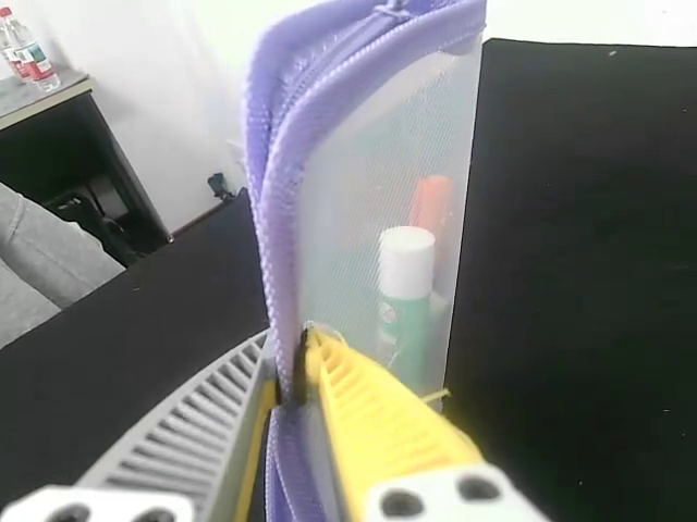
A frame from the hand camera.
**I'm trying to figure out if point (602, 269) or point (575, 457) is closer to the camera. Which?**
Pretty sure it's point (575, 457).

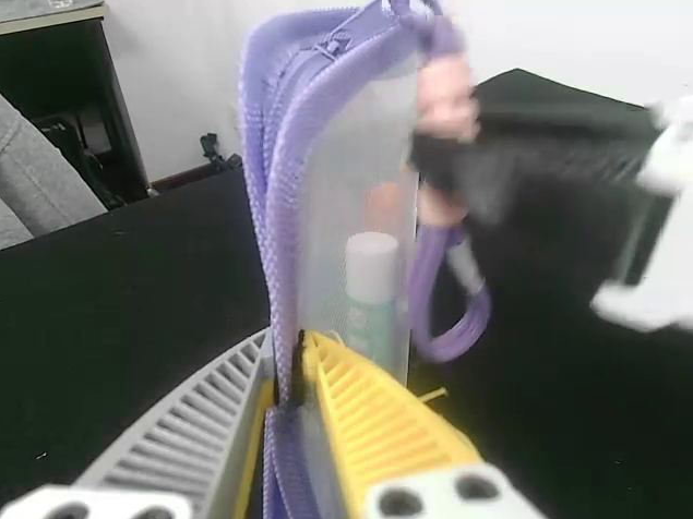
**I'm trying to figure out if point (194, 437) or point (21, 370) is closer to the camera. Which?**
Pretty sure it's point (194, 437).

